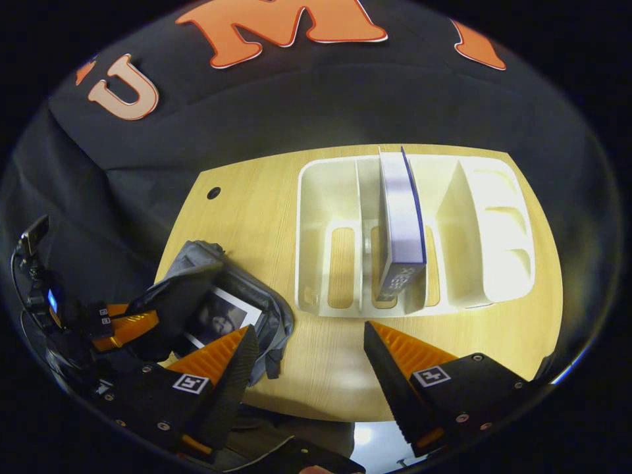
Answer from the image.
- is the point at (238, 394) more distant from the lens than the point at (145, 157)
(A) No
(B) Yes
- A
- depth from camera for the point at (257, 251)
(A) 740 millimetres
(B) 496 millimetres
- B
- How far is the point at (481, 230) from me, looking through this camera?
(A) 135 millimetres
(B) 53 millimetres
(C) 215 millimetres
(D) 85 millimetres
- C
